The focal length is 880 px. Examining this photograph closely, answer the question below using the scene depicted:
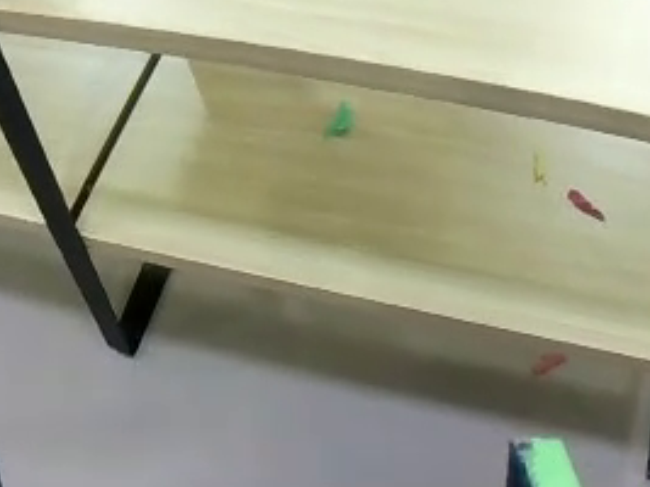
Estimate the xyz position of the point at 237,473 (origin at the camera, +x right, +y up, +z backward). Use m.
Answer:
(-0.059, -0.159, -0.593)

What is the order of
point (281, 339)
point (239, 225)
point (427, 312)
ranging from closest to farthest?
point (427, 312)
point (239, 225)
point (281, 339)

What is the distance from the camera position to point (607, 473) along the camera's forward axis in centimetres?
58.3

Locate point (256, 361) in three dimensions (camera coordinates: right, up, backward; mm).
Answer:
(-49, -86, -638)

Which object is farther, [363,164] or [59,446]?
[59,446]

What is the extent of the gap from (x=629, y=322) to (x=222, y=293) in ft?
1.049

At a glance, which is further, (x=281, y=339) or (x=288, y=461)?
(x=281, y=339)

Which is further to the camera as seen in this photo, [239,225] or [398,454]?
[398,454]

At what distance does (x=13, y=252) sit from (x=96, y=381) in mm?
144

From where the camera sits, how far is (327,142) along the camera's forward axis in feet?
1.780

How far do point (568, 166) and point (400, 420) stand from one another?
0.213 meters

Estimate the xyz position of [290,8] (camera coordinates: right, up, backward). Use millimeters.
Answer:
(-13, 96, -351)

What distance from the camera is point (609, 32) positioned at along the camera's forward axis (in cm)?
34.1

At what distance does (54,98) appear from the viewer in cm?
57.5

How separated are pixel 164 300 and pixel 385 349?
0.569 ft

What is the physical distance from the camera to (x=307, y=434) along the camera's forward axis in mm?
607

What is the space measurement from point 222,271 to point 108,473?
0.200 m

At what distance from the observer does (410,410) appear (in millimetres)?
615

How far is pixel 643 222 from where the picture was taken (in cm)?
50.4

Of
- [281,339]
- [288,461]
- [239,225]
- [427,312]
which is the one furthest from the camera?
[281,339]

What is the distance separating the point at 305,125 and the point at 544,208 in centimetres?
15.7

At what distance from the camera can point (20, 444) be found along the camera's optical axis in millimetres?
605

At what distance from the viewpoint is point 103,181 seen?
53.2cm
